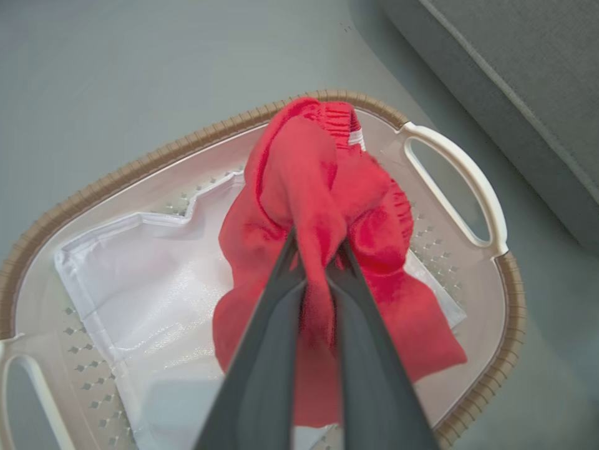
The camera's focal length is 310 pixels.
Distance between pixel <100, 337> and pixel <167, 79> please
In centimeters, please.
30.4 centimeters
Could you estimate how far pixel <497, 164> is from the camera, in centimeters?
39.5 centimeters
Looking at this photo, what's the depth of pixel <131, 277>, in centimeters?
22.8 centimeters
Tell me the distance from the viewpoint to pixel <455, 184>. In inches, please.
15.0 inches
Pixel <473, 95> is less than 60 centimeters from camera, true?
yep
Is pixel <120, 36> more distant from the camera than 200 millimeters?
yep
